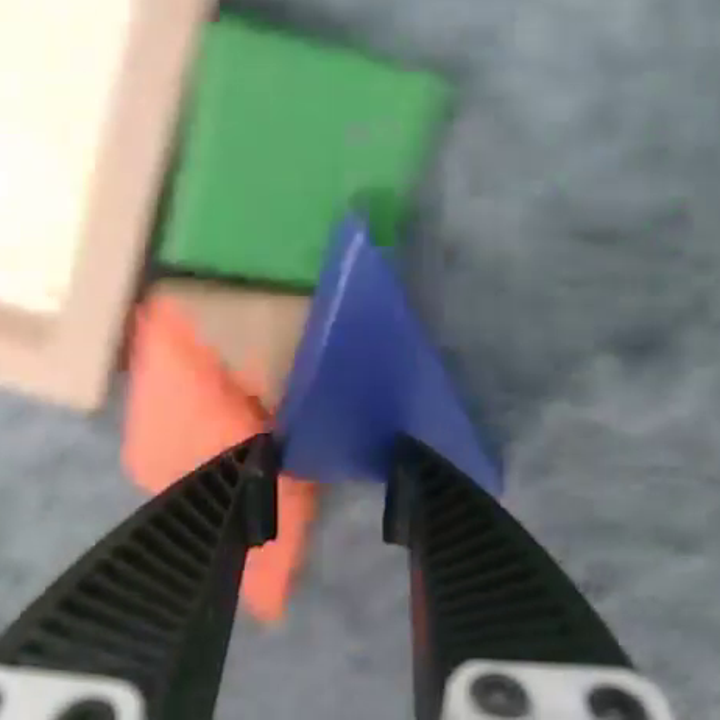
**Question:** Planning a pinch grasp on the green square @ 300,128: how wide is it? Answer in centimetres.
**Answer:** 3.5

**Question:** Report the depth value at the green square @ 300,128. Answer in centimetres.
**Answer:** 10.6

